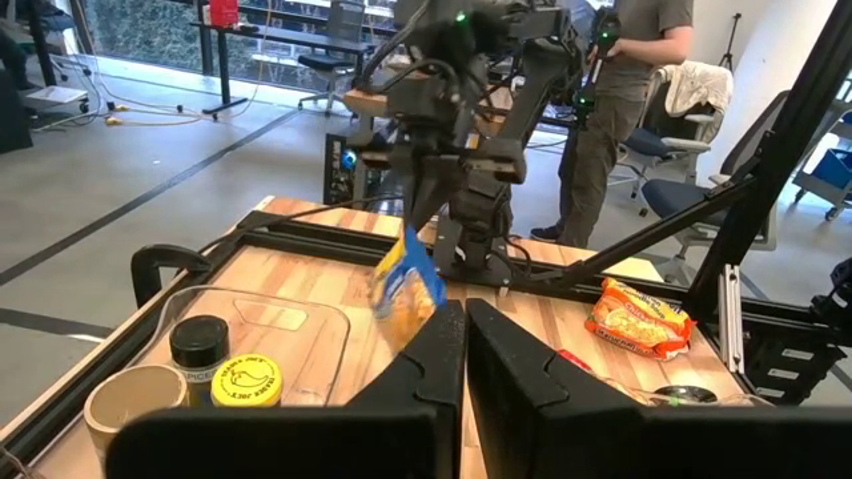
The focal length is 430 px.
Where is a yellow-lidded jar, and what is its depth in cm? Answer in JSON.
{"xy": [246, 385], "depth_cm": 30.9}
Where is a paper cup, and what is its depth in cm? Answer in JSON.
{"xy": [143, 390], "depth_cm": 29.9}
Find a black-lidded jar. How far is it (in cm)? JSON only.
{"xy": [200, 333], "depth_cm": 35.3}
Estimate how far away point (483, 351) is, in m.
0.08
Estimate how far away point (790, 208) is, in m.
3.96
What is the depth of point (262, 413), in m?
0.04
